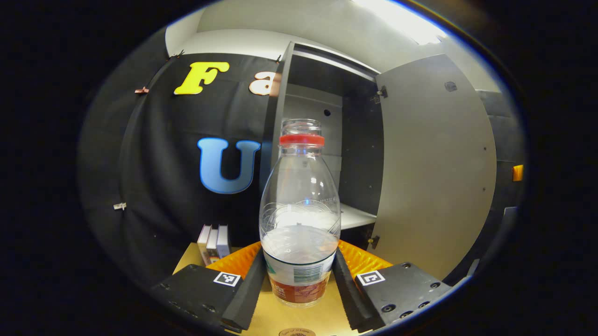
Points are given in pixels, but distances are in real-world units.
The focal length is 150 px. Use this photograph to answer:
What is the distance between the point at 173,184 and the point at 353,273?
83.1 centimetres

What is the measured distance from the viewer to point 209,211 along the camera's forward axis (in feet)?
2.119

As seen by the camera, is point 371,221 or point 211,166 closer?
point 371,221

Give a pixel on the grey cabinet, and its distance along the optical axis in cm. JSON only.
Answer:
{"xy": [317, 107], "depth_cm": 67.1}

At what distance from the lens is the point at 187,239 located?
1.931 ft

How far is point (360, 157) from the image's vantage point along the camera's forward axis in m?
0.569

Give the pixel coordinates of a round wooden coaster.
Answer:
(297, 332)

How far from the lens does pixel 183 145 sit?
1.920ft

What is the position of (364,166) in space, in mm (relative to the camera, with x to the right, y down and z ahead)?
(261, -15, 546)

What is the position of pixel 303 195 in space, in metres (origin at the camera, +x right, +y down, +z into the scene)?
(0.004, 0.019, 0.095)

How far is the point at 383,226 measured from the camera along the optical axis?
40.3 centimetres

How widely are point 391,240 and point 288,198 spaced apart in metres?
0.457

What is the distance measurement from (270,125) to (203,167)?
496mm

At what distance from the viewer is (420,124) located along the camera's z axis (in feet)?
0.979

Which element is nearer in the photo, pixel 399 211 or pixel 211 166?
pixel 399 211

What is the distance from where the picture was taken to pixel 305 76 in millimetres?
514

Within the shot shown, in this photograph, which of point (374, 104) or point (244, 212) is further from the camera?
point (244, 212)

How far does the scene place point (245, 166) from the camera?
71.9cm

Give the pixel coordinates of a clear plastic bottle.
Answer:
(300, 196)

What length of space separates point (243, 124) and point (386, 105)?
0.674m
